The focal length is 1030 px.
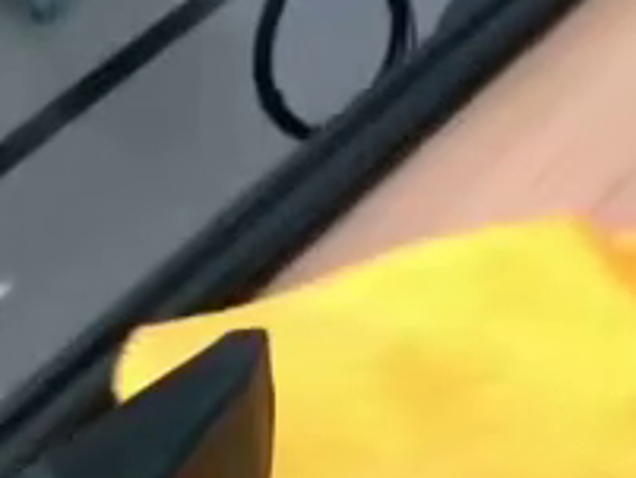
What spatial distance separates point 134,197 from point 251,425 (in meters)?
1.479

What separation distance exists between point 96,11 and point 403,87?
160.6 centimetres

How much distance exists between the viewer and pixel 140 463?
2.98 inches

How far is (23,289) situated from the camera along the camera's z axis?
1.485 meters

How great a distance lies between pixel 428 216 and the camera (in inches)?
13.42

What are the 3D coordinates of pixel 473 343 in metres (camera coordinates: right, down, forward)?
(0.042, 0.028, 0.271)

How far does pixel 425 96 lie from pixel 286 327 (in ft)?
0.397

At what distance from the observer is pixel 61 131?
1680 millimetres

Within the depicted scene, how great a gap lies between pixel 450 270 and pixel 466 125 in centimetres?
8.6

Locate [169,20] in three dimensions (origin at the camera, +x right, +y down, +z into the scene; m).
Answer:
(-0.257, -0.383, 1.804)

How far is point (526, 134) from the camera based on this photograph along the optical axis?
1.156 ft

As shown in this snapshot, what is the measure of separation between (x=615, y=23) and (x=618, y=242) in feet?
0.382

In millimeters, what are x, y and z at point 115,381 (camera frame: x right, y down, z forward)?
(-61, 43, 316)

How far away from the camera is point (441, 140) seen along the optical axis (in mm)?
360

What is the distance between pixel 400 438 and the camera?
0.241 meters

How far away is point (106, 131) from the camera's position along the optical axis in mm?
1657

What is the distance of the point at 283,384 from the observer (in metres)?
0.253
